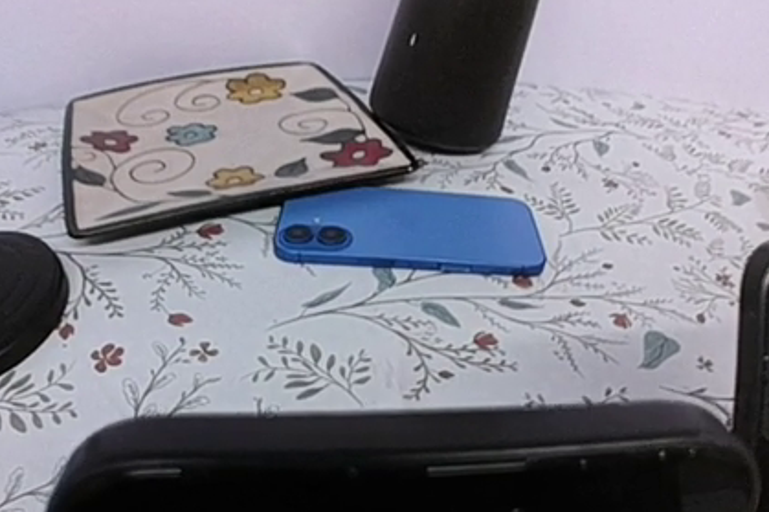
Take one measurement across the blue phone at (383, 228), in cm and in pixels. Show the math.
Physical size ≈ 14.5 cm
Endpoints: (278, 222), (538, 237)
Apparent size = sqrt((538 - 278)^2 + (237 - 222)^2) = 260 px
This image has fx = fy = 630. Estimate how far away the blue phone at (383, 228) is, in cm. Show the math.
Depth = focal length * physical size / apparent size = 630 * 14.5 / 260 = 35.1 cm
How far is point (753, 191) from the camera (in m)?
0.441
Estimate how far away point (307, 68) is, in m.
0.487
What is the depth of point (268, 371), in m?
0.266
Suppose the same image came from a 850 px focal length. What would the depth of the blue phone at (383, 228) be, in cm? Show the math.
Depth = focal length * physical size / apparent size = 850 * 14.5 / 260 = 47.4 cm
